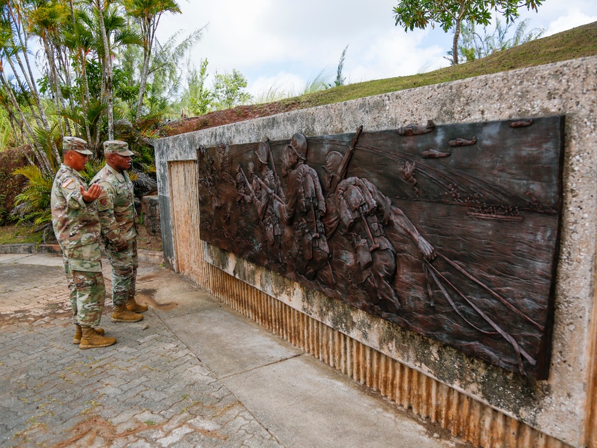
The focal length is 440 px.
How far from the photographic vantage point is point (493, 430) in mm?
2433

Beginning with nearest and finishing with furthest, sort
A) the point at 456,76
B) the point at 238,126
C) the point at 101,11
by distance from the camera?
the point at 238,126, the point at 456,76, the point at 101,11

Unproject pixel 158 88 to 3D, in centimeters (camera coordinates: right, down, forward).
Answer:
(-637, -616, 2011)

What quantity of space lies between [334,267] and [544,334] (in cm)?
154

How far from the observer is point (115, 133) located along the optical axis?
409 inches

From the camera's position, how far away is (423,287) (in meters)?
2.50

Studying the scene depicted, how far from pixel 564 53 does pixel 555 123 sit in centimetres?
445

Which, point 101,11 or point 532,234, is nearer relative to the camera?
point 532,234

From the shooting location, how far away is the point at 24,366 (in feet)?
12.8

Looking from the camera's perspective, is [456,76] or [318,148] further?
[456,76]

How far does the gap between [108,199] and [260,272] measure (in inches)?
73.5

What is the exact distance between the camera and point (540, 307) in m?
1.94

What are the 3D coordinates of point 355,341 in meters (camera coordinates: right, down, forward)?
(0.45, 0.91, 3.40)

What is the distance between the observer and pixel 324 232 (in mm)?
3253

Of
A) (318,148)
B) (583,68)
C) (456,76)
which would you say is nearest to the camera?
(583,68)

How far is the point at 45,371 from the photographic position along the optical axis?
3781mm

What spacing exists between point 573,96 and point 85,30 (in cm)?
959

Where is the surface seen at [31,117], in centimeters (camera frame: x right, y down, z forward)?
(-879, -352, 1457)

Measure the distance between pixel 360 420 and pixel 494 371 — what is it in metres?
1.06

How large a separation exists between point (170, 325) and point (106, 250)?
3.75 feet

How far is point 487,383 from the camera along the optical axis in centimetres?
230

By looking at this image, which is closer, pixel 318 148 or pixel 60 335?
pixel 318 148

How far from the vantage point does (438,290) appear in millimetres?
2403
